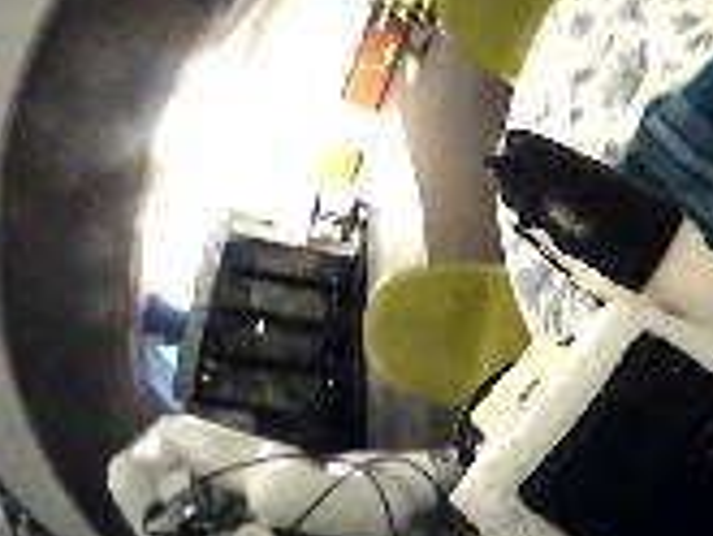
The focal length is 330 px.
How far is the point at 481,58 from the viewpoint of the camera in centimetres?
108.4

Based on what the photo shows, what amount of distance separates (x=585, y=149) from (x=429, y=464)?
0.553 m

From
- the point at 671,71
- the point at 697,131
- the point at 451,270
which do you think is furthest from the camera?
the point at 451,270

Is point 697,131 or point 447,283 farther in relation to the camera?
point 447,283

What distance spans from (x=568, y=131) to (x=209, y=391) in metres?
3.751

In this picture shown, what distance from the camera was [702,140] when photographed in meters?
0.144

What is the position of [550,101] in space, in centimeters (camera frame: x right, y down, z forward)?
(32.8, -29.1, 45.6)

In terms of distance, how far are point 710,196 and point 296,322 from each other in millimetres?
3891

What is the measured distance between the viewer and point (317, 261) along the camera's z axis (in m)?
4.220

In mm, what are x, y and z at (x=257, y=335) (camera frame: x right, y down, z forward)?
(-1086, 727, 3698)

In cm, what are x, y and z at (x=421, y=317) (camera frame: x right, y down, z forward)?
(19.9, 16.3, 106.0)

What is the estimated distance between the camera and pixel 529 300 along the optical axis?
0.467 m

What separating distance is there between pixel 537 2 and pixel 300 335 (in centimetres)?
367.5

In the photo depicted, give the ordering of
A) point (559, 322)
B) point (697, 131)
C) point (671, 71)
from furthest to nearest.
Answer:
point (559, 322) → point (671, 71) → point (697, 131)

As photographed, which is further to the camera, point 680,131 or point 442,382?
point 442,382

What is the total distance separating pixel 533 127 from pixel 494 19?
88.9 cm

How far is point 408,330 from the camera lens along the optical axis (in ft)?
3.470

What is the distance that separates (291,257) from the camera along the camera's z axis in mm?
4146

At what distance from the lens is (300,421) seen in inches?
135.93

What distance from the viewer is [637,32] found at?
0.269 m

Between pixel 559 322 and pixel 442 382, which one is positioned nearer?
pixel 559 322

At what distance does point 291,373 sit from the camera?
3.637 metres

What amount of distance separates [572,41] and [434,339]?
0.926 m
